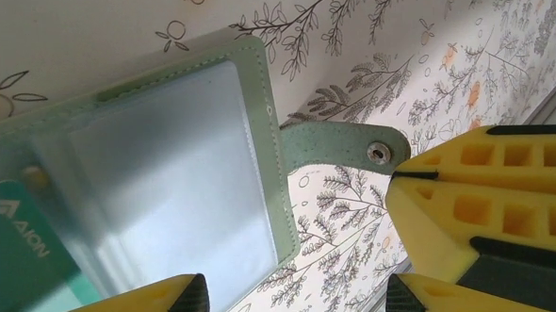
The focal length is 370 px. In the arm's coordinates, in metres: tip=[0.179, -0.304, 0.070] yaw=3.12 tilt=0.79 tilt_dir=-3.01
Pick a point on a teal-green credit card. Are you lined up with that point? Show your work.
Teal-green credit card: pixel (35, 282)
Where the gripper would land, going straight down: (194, 222)
Offset right in the picture ≈ -0.048 m
Offset up in the picture ≈ 0.005 m, after correcting for the viewing angle (in raw pixels, the point is below the landing spot)
Picture right, in the arm's axes = (cos(yaw), sin(yaw)) = (cos(3.12), sin(3.12)) = (-1.000, 0.022)
Picture up, in the arm's axes = (-sin(yaw), cos(yaw)) = (-0.022, -1.000)
Move = offset right × picture right + offset up × picture up = -0.048 × (-1.000, 0.022) + 0.005 × (-0.022, -1.000) = (0.048, -0.006) m
Goal = tip + move = (0.179, -0.304) + (0.048, -0.006) = (0.227, -0.310) m
Length of the move = √(0.048² + (-0.006)²) = 0.048 m
Lined up (within 0.02 m)? 0.048 ≥ 0.02, so no
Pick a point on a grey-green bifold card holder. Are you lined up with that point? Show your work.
Grey-green bifold card holder: pixel (152, 176)
Where the gripper would land, going straight down: (194, 222)
Offset right in the picture ≈ -0.012 m
Offset up in the picture ≈ 0.021 m
Picture right, in the arm's axes = (cos(yaw), sin(yaw)) = (cos(3.12), sin(3.12)) = (-1.000, 0.022)
Picture up, in the arm's axes = (-sin(yaw), cos(yaw)) = (-0.022, -1.000)
Move = offset right × picture right + offset up × picture up = -0.012 × (-1.000, 0.022) + 0.021 × (-0.022, -1.000) = (0.012, -0.021) m
Goal = tip + move = (0.179, -0.304) + (0.012, -0.021) = (0.191, -0.325) m
Length of the move = √(0.012² + (-0.021)²) = 0.024 m
Lined up (within 0.02 m)? 0.024 ≥ 0.02, so no
